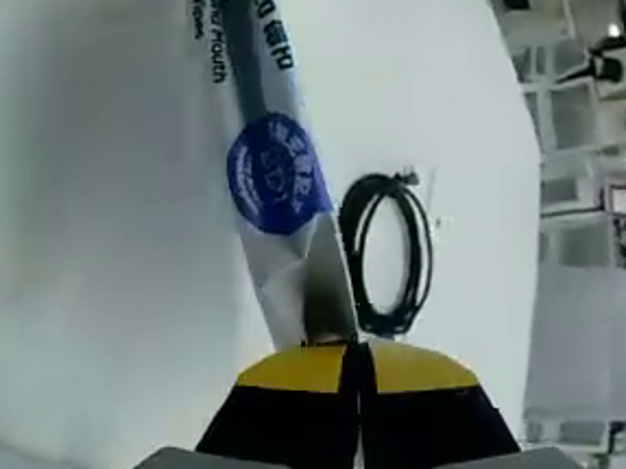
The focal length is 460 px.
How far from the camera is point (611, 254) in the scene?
202.9 cm

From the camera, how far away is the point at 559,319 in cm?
113.8

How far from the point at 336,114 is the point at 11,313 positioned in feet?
0.806

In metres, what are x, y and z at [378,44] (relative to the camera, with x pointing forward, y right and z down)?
(0.370, 0.056, -0.161)

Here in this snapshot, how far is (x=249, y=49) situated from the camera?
109 millimetres

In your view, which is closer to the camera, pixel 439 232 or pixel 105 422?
pixel 105 422

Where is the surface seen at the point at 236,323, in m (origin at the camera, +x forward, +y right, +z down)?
(0.242, -0.040, 0.048)

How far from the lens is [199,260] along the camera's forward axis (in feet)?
0.730

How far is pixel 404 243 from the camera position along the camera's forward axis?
1.309ft

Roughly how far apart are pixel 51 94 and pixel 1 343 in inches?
3.87

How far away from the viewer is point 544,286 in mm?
1185

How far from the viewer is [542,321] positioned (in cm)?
115.2

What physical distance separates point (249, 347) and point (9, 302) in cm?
13.3

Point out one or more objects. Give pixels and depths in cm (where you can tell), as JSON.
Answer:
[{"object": "coiled black cable", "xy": [389, 249]}, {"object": "packet", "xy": [265, 162], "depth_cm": 11.1}]

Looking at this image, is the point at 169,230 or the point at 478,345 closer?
the point at 169,230

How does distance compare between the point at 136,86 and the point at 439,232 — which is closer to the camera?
the point at 136,86

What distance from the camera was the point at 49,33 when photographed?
152 millimetres
